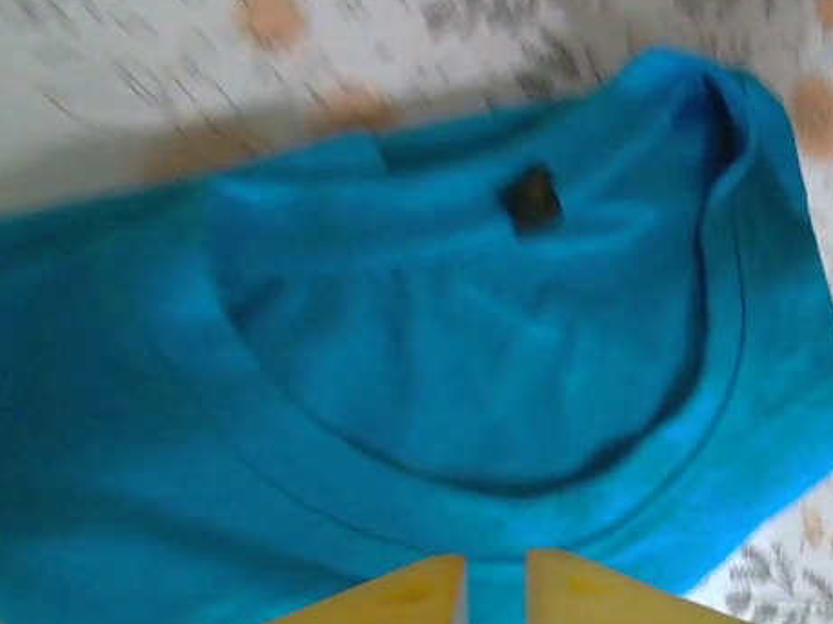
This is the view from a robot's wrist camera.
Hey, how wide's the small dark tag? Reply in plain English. It measures about 0.014m.
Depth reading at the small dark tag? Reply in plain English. Around 0.181m.
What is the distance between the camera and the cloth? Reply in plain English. Roughly 0.166m from the viewpoint.
